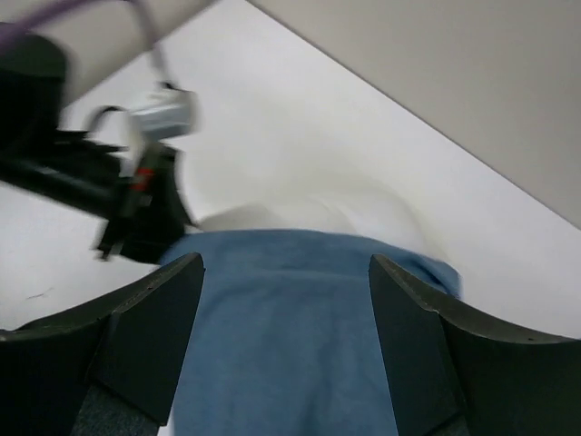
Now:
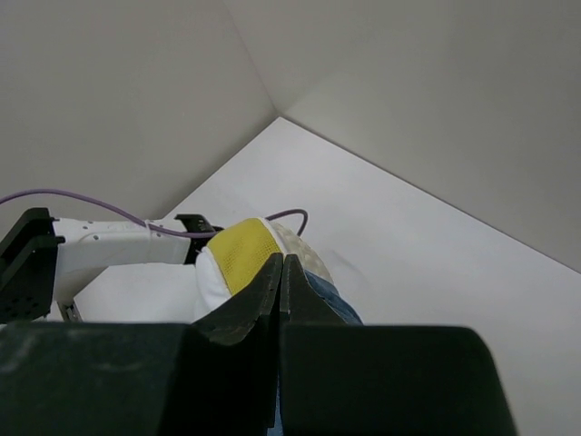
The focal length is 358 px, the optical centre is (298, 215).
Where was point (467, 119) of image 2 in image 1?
[528, 28]
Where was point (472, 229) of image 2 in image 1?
[465, 164]
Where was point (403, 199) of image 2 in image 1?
[392, 121]
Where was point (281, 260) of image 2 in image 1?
on the gripper
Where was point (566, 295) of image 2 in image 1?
[550, 241]
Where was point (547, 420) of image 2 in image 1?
hidden
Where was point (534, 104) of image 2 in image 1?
out of view
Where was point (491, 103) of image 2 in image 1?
out of view
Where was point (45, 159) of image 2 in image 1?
out of view
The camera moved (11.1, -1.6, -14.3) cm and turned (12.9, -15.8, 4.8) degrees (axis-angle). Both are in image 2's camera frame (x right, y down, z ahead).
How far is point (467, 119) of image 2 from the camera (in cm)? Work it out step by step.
Match in image 1: (528, 28)
Lens distortion: small
With the camera's turn undone = (528, 28) rotated by (-12.9, 15.8, -4.8) degrees = (647, 66)
Parallax in x = 647 − 467 = 180 px
Pixels from centre = 647 − 298 = 349 px
Depth = (focal length × move right − pixels from centre × move ahead) ÷ parallax = (358 × 11.1 − 349 × (-14.3)) ÷ 180 = (3973.8 − (-4990.7)) ÷ 180 = 8964.5 ÷ 180 = 49.8 cm
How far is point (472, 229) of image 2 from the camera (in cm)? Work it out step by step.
Match in image 1: (465, 164)
Lens distortion: small
With the camera's turn undone = (465, 164) rotated by (-12.9, 15.8, -4.8) degrees = (601, 223)
Parallax in x = 601 − 472 = 129 px
Pixels from centre = 601 − 298 = 303 px
Depth = (focal length × move right − pixels from centre × move ahead) ÷ parallax = (358 × 11.1 − 303 × (-14.3)) ÷ 129 = (3973.8 − (-4332.9)) ÷ 129 = 8306.7 ÷ 129 = 64.4 cm
